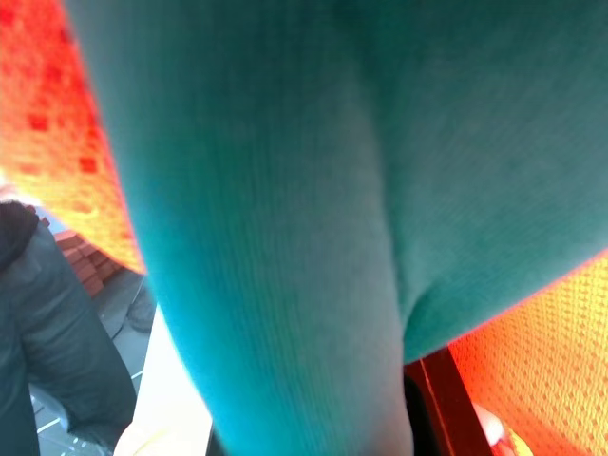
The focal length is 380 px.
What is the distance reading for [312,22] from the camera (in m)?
0.042

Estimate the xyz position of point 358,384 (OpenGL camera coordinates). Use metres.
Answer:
(0.009, -0.023, -0.055)

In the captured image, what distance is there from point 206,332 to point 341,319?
19mm

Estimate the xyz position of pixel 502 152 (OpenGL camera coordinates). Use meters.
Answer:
(0.028, 0.010, -0.051)

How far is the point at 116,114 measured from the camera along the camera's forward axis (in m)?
0.047

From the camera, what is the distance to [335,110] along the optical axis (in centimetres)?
4.6

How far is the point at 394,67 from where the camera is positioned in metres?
0.047

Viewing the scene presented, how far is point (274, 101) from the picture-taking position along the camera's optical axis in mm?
44

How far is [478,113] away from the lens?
49mm

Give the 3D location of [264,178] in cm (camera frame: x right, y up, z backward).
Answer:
(-0.4, 0.6, -4.6)

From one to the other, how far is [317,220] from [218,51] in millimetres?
23

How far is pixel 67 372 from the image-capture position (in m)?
0.613

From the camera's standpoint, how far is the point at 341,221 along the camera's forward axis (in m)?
0.049

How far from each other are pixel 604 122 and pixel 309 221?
0.136ft

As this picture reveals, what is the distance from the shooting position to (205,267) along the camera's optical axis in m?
0.050

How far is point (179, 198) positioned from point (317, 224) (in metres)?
0.018

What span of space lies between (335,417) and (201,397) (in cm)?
2.1
